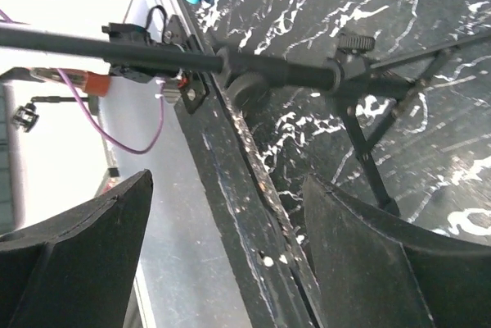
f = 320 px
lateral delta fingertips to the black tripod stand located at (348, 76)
right 7.4 cm
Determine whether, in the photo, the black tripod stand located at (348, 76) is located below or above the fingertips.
above
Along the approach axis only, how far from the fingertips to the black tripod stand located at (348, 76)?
7.3 cm
